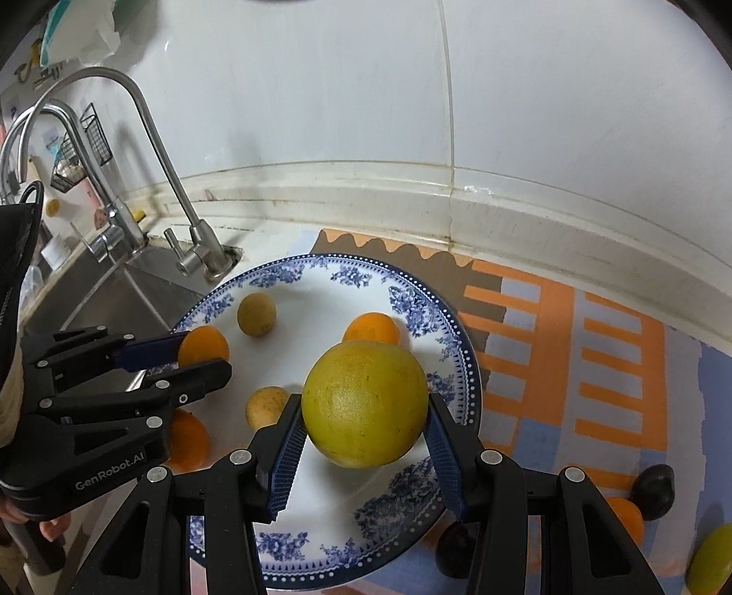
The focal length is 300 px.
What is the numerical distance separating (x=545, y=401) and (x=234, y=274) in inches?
10.38

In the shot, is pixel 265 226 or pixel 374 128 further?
pixel 265 226

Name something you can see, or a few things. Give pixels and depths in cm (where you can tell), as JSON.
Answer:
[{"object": "large yellow-green citrus", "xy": [366, 403], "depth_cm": 8.8}, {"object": "dark plum", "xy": [654, 485]}, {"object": "orange-and-blue patterned mat", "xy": [616, 355], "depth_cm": 13.7}, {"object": "yellow-green fruit", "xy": [716, 557]}, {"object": "plate", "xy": [409, 307], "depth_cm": 17.9}, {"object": "orange fruit", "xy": [628, 516]}]

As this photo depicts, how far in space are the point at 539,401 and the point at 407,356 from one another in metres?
0.092

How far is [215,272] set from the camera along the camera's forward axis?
28.2 centimetres

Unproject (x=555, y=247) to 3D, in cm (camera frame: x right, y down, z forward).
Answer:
(14.2, -4.0, 18.8)

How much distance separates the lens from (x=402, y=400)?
90 millimetres

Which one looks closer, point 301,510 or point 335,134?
point 301,510

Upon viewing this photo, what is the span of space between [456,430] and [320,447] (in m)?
0.047

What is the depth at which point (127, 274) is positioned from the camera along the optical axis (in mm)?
357

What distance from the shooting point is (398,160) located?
0.729 ft

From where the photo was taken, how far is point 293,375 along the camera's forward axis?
0.166m

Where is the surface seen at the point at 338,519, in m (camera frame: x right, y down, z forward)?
(-0.012, 0.096, 0.102)

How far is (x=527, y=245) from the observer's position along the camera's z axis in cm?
20.1

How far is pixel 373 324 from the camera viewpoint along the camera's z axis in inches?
6.00

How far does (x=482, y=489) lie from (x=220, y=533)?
2.52 inches

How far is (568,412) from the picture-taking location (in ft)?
0.407

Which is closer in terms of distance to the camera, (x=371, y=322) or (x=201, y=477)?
(x=201, y=477)
